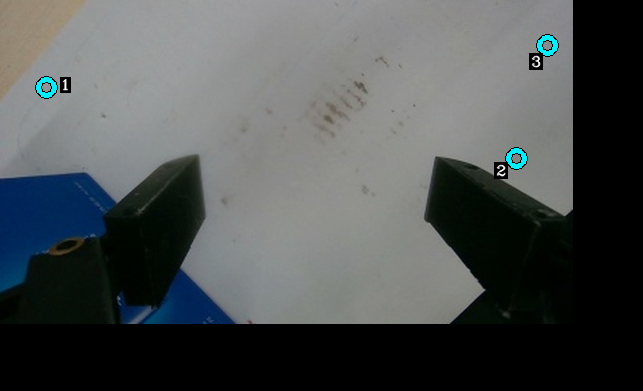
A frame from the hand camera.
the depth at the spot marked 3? 0.284 meters.
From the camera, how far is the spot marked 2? 0.291 meters.
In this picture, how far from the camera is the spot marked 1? 0.306 meters.
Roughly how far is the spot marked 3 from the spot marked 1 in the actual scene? 0.509 meters.
